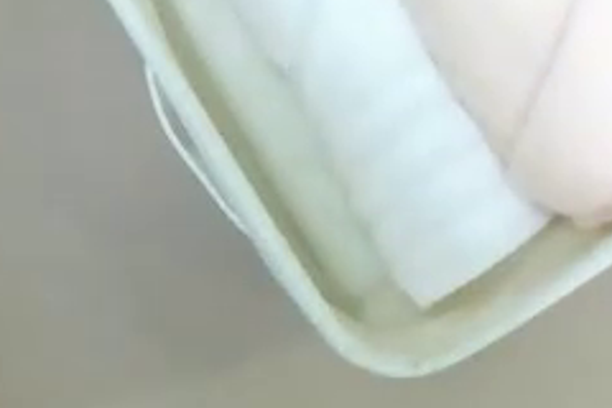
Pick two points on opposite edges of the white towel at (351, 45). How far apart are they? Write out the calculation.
Actual size: about 5.1 cm
Endpoints: (293, 85), (404, 11)
Size in the image = sqrt((404 - 293)^2 + (85 - 11)^2) = 133 px
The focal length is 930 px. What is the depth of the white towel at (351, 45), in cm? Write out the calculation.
Distance from the camera = focal length * actual size / size in the image = 930 * 5.1 / 133 = 35.7 cm
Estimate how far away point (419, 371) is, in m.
0.278
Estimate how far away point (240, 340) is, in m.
0.425
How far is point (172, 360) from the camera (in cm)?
42.5
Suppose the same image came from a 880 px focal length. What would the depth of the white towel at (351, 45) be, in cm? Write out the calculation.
Distance from the camera = focal length * actual size / size in the image = 880 * 5.1 / 133 = 33.7 cm
